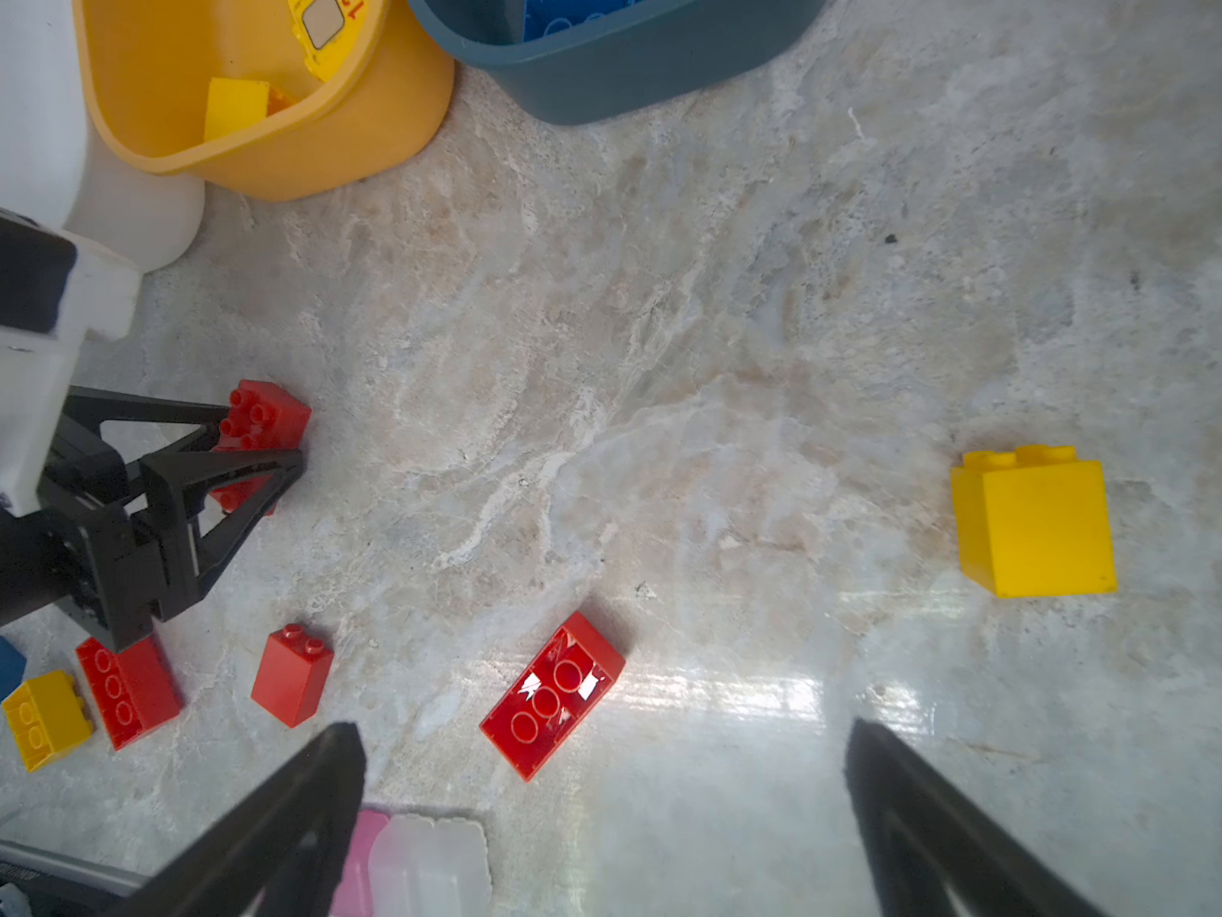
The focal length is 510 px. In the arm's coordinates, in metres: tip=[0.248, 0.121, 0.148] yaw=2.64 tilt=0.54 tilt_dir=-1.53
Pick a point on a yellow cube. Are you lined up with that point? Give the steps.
Yellow cube: pixel (50, 724)
Spot straight below the gripper: (692, 579)
Error right in the image ≈ -0.401 m
Error up in the image ≈ -0.109 m
Image right, in the arm's axes = (cos(yaw), sin(yaw)) = (cos(2.64), sin(2.64)) = (-0.877, 0.481)
Image up, in the arm's axes = (-sin(yaw), cos(yaw)) = (-0.481, -0.877)
Move = error right × image right + error up × image up = -0.401 × (-0.877, 0.481) + (-0.109) × (-0.481, -0.877) = (0.404, -0.097) m
Goal = tip + move = (0.248, 0.121) + (0.404, -0.097) = (0.652, 0.024) m
Distance to move = √(0.404² + (-0.097)²) = 0.415 m
Lined up (within 0.02 m)? 0.415 ≥ 0.02, so no
